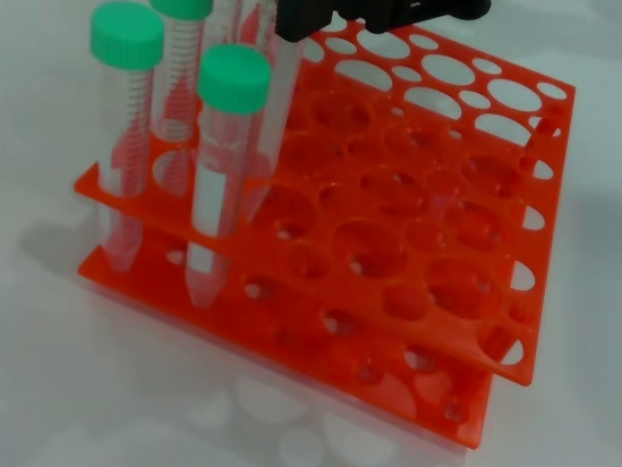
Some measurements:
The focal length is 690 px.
Query: Give the range difference of pixel 359,84 relative to the rack at 420,217.
Result: 2.5 inches.
Query: Find the depth of pixel 34,398.
Result: 9.5 inches.
Query: Less than 6.8 inches between the lens and pixel 241,217?
Result: Nope.
Query: Along the viewing direction, how far away is pixel 87,22?
Result: 15.7 inches.
Query: Next, the distance between pixel 316,139 and the rack at 420,217.
Result: 2.3 inches.
Query: What's nearer the camera in this picture, pixel 249,104 or pixel 401,202?
Result: Pixel 249,104.
